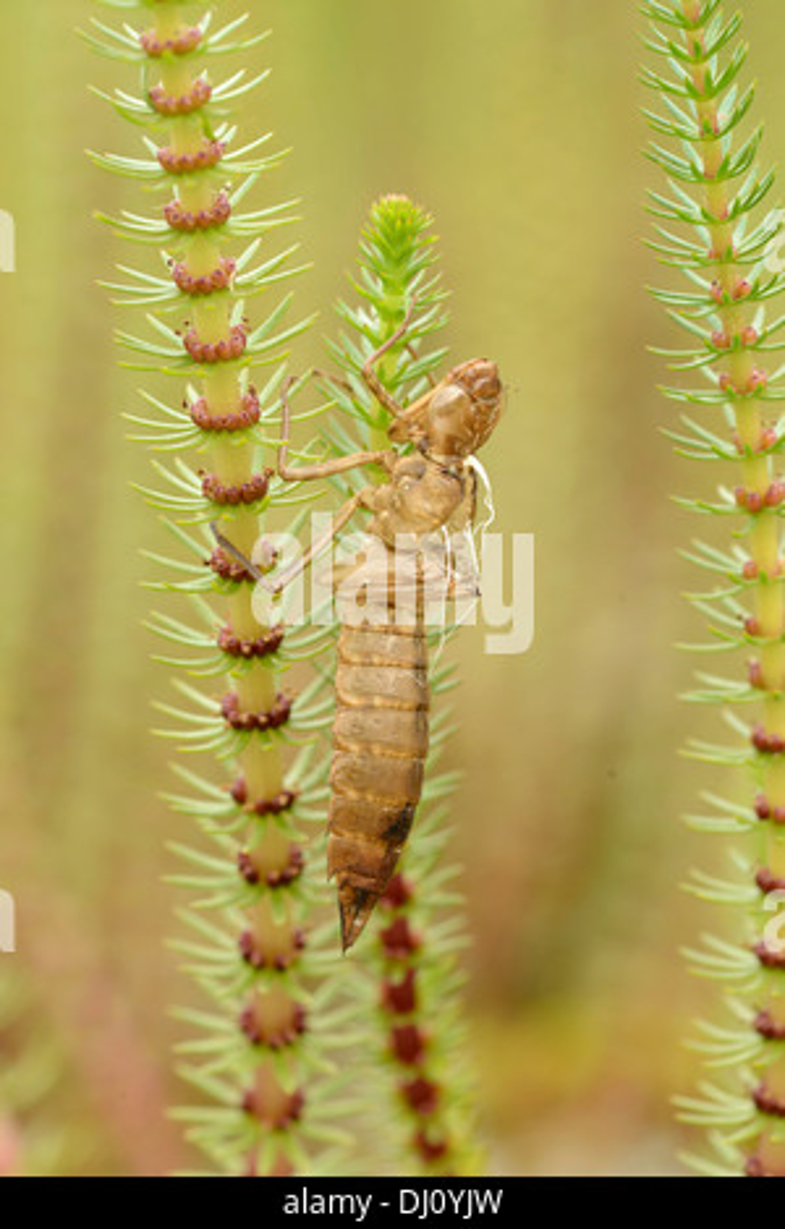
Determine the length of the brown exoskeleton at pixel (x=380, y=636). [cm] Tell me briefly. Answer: The object referred to as the brown exoskeleton at pixel (x=380, y=636) is roughly 4.3 cm long.
